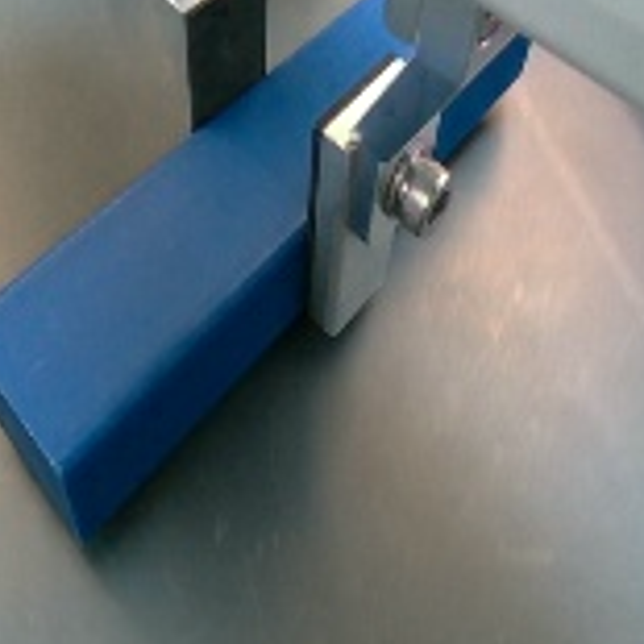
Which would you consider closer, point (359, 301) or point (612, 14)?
point (612, 14)

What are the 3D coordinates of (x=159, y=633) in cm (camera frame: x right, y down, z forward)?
(-2.9, 4.1, 11.1)

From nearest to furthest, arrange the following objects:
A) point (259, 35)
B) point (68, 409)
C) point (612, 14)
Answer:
point (612, 14) < point (68, 409) < point (259, 35)

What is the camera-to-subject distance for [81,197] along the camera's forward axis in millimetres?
160

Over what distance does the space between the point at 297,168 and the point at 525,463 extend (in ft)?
0.224

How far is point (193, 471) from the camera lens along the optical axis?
0.416 feet

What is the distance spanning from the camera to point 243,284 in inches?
5.16

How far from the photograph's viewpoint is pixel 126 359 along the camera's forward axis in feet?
0.387

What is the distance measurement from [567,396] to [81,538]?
10.3cm

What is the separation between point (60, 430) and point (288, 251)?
54mm

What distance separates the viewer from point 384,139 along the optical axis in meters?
0.126

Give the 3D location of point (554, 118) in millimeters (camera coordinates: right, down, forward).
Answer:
(65, -43, 193)

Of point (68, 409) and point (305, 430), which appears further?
point (305, 430)

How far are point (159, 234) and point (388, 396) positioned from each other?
0.180 feet

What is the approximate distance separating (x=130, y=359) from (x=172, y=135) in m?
0.072

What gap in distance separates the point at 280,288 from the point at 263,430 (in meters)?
0.024

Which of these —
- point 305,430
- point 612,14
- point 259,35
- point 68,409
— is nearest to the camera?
point 612,14

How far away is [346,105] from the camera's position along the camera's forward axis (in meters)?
0.127

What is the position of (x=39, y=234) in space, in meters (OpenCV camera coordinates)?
(-0.069, -0.016, 0.153)

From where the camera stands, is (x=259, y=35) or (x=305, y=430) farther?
(x=259, y=35)

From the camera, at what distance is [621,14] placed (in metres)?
0.065

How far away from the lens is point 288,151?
0.151 meters

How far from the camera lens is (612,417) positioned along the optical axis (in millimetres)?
144
